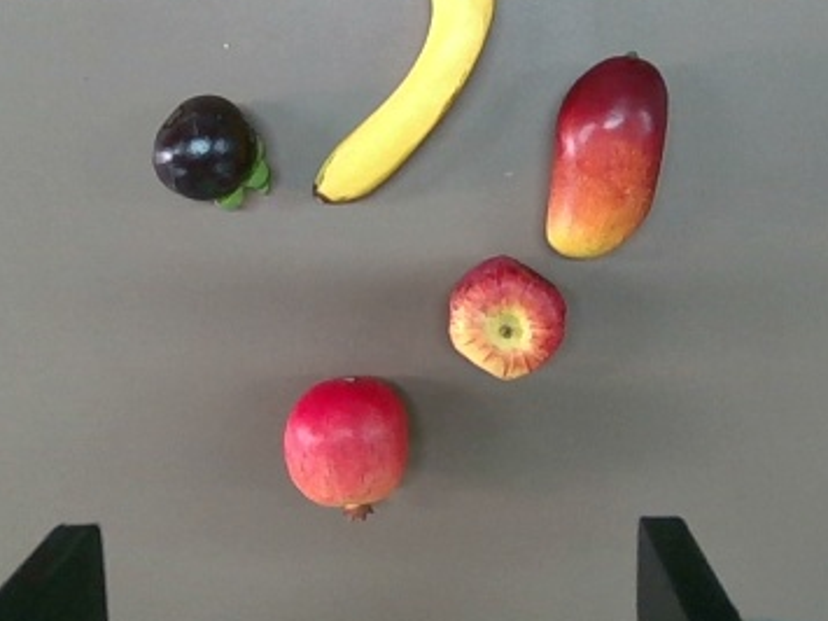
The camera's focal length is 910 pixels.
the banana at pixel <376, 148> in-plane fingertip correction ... 0.9 inches to the left, then 2.4 inches up
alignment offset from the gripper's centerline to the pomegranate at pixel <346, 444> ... 1.6 inches to the left, then 4.3 inches down
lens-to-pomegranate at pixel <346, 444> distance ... 20.5 inches
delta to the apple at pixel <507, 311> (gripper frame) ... 2.0 inches to the right, then 1.3 inches down, then 13.8 inches forward
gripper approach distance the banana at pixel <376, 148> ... 14.6 inches
